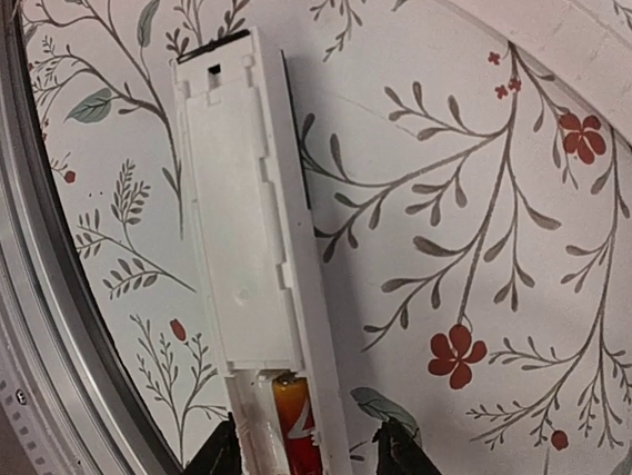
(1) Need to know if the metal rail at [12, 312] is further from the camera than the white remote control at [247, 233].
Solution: yes
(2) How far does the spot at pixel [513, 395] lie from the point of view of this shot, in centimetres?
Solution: 9.6 centimetres
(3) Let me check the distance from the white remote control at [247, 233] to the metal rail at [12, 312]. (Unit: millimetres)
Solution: 179 millimetres
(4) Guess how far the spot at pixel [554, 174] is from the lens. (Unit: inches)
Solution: 3.6 inches
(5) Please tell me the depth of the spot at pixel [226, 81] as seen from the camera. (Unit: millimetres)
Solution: 93 millimetres
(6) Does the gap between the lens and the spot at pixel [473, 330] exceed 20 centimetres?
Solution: no
